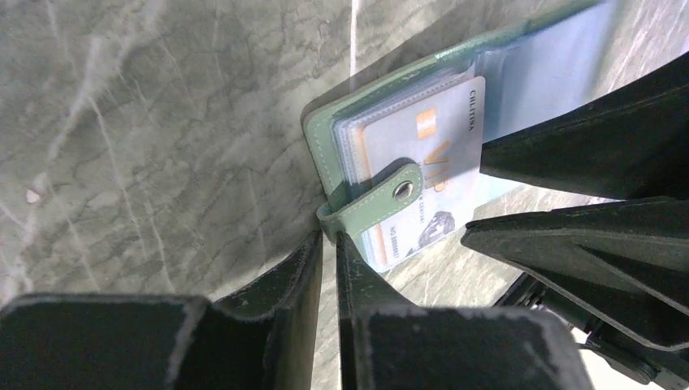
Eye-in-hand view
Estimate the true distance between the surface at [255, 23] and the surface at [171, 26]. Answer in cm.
2.3 cm
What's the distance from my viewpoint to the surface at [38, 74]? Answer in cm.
7.6 cm
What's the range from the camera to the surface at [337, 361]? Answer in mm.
216 mm
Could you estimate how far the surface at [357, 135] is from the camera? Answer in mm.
130 mm
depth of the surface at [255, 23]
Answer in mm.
99 mm
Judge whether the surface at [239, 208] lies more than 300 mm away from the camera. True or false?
false
